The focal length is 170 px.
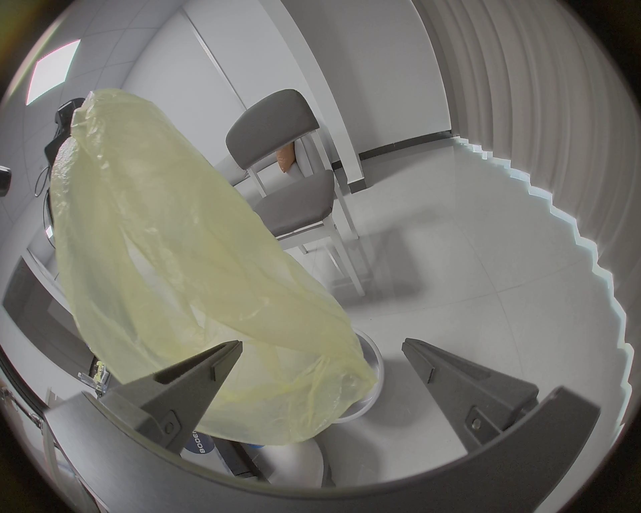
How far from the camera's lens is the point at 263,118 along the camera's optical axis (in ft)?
1.76

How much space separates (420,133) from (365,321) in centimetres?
197.5

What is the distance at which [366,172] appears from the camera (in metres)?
1.51

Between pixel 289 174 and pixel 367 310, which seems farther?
pixel 289 174

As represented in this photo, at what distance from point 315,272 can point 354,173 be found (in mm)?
849

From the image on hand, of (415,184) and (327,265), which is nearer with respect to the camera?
(327,265)

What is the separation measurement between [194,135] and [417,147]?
2.69 meters

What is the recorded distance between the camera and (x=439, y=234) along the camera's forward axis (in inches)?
28.79

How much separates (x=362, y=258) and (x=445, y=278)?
0.40m

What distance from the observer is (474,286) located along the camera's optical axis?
1.661 ft

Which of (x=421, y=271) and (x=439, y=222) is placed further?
(x=439, y=222)

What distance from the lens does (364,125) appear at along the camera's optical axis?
1.49 m

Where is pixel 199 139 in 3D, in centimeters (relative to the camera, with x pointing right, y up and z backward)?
(-154.9, 151.4, -167.0)

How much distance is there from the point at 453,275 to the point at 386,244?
13.85 inches

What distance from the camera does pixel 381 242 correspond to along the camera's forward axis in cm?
86.4

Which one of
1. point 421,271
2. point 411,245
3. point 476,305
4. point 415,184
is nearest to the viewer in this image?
point 476,305

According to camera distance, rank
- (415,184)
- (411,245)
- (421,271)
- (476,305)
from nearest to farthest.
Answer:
1. (476,305)
2. (421,271)
3. (411,245)
4. (415,184)

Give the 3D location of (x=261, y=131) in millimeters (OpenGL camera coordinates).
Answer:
(-230, 495, -573)

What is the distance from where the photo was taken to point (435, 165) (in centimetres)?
114.4

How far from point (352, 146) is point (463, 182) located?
805mm

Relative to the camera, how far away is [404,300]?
615 mm

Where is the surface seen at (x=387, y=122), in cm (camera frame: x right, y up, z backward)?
(69.5, 138.1, -142.7)

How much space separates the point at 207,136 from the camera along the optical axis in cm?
165.1
